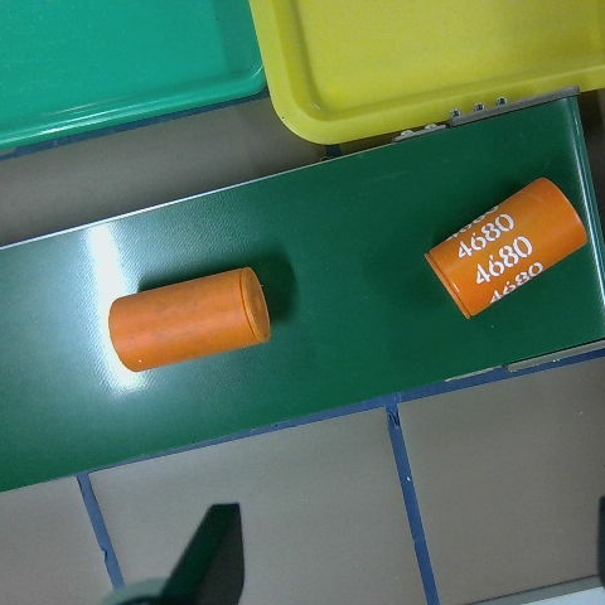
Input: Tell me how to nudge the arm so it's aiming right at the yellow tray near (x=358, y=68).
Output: 2.3 cm left, 19.1 cm up.
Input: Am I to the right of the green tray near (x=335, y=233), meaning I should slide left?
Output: Yes.
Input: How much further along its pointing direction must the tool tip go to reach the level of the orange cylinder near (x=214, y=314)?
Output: 18.1 cm.
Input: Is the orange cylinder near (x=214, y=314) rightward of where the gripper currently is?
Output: No.
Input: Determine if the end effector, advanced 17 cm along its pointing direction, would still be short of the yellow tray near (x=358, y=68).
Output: Yes.
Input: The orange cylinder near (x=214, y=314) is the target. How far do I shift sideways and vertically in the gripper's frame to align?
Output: 10.3 cm left, 3.1 cm up.
